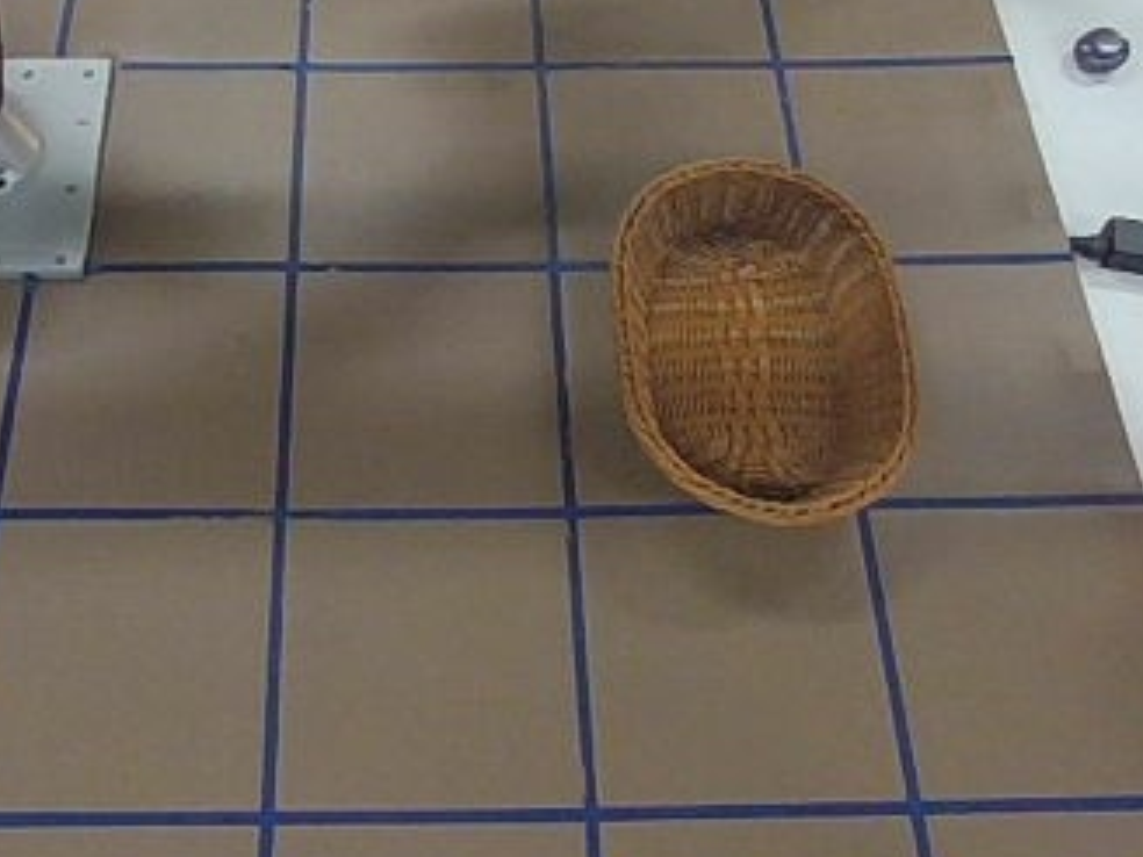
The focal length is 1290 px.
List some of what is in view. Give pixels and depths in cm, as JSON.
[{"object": "wicker basket", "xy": [785, 395], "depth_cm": 109.4}, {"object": "grey computer mouse", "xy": [1102, 47], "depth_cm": 138.9}]
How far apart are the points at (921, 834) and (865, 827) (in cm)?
4.0
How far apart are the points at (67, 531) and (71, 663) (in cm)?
11.0
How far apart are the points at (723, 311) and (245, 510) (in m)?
0.449
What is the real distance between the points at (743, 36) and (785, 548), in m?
0.549
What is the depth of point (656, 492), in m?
1.065
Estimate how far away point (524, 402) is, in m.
1.111
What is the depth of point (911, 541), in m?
1.044
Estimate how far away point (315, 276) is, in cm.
117.6
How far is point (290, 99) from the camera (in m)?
1.273
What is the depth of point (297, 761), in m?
0.965
